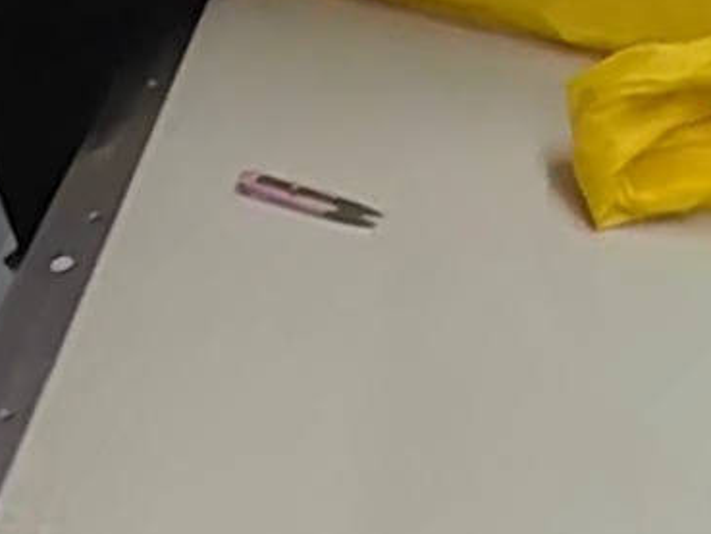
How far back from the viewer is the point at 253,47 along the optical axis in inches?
40.08

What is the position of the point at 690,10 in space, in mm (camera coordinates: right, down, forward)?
(282, -215, 1128)

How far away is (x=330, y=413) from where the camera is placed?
2.722 ft

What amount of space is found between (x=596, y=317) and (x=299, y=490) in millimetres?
214

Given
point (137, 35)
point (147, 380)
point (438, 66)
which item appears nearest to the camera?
point (147, 380)

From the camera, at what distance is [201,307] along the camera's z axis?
83.5cm

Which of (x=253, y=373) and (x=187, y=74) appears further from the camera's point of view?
(x=187, y=74)

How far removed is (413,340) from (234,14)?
389 mm

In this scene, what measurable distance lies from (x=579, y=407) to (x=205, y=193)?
27.5 cm

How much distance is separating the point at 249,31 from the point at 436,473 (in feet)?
1.292

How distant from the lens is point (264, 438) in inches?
32.46

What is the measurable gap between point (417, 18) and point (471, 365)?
29.7cm

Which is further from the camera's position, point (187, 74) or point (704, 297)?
point (187, 74)

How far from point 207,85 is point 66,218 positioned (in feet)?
0.576

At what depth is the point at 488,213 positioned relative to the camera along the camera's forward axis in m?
0.852

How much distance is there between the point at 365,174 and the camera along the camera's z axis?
87.2cm

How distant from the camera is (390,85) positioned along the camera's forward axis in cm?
93.0

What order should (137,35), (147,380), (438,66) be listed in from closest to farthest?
1. (147,380)
2. (438,66)
3. (137,35)

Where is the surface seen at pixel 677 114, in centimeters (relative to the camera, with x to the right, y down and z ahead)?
(20.4, -9.7, 85.5)

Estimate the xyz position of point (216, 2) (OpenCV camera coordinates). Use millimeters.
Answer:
(-116, -221, 1113)

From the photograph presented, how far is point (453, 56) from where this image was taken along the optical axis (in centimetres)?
94.6

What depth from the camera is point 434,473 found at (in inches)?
33.43
